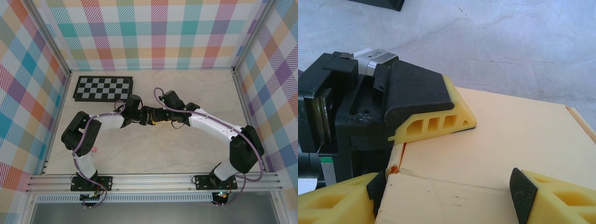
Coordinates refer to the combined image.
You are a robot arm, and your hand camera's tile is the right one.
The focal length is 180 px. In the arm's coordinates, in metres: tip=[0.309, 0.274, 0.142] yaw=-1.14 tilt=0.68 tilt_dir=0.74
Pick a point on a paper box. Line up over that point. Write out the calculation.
Paper box: pixel (517, 135)
Spot straight below the gripper: (447, 181)
Offset right in the image ≈ 0.041 m
Offset up in the image ≈ 0.024 m
Image right, in the arm's axes = (cos(yaw), sin(yaw)) = (cos(-1.14), sin(-1.14)) = (0.418, -0.909)
Image up, in the arm's axes = (-sin(yaw), cos(yaw)) = (0.909, 0.418)
Move = offset right × image right + offset up × image up = 0.041 × (0.418, -0.909) + 0.024 × (0.909, 0.418) = (0.039, -0.027) m
New position = tip + move = (0.309, 0.274) + (0.039, -0.027) = (0.348, 0.247) m
Distance to move = √(0.039² + (-0.027)²) = 0.047 m
Lined up already (within 0.02 m)? 0.047 ≥ 0.02, so no
